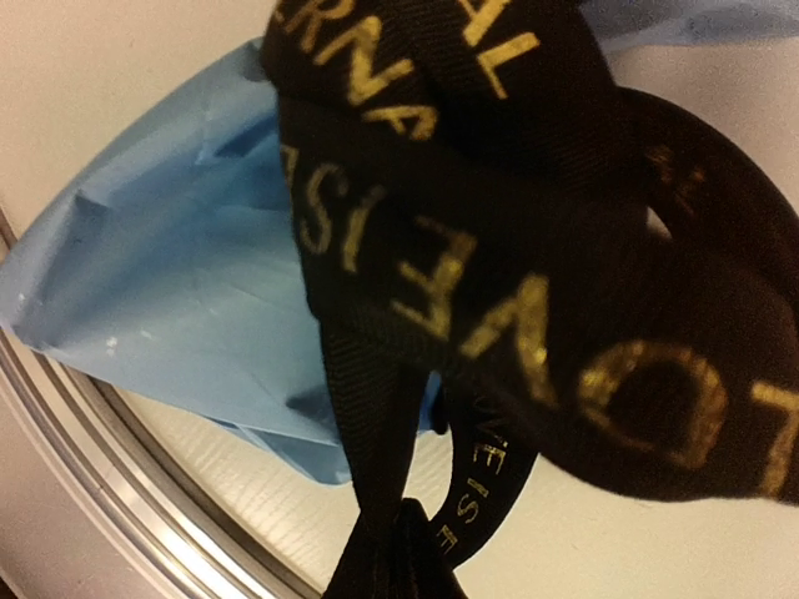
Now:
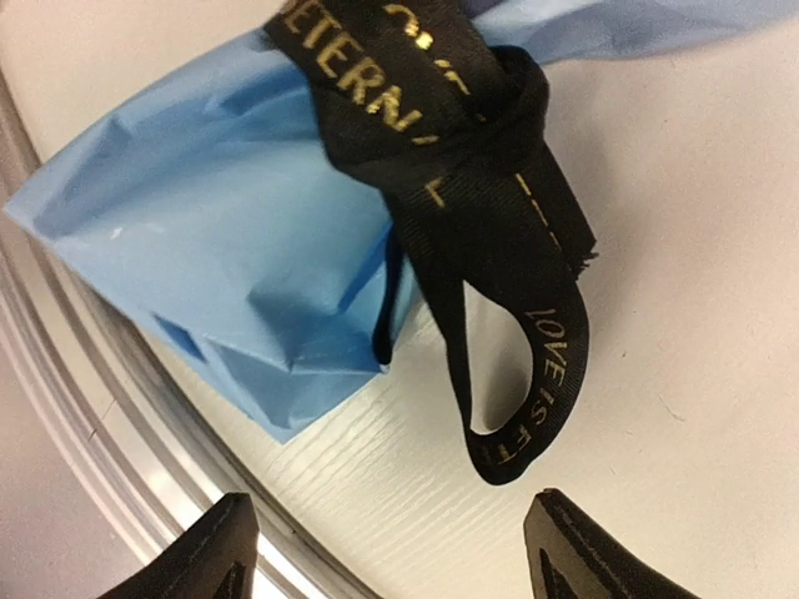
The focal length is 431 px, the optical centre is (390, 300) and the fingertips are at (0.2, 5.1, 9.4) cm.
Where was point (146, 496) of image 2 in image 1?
[153, 542]
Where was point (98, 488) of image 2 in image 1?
[110, 531]
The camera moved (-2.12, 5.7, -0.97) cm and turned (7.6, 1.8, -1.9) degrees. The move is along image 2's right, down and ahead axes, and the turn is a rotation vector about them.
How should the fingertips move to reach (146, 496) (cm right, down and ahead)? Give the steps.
Same point in image 1: (153, 542)
Lens distortion: too large to triangulate
Depth ≈ 17.5 cm
Right of the camera ≈ -12.1 cm
Down from the camera ≈ 9.7 cm
From the fingertips = (right, down, depth) − fingertips = (-12.1, 9.7, 17.5) − (0.2, 5.1, 9.4) = (-12.3, 4.6, 8.1) cm
Between the fingers? no
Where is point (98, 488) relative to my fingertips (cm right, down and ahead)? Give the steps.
Same point in image 1: (110, 531)
Lens distortion: too large to triangulate
Depth ≈ 18.2 cm
Right of the camera ≈ -16.0 cm
Down from the camera ≈ 10.3 cm
From the fingertips = (right, down, depth) − fingertips = (-16.0, 10.3, 18.2) − (0.2, 5.1, 9.4) = (-16.2, 5.2, 8.8) cm
Between the fingers? no
